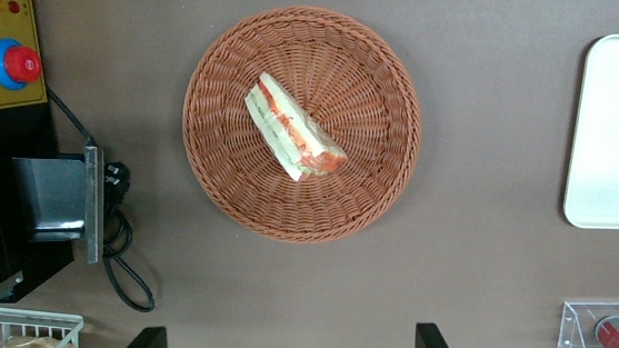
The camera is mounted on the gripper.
<question>Confirm or deny: the basket at pixel (345,76) is wider than 10 centimetres.</question>
<answer>Yep.</answer>
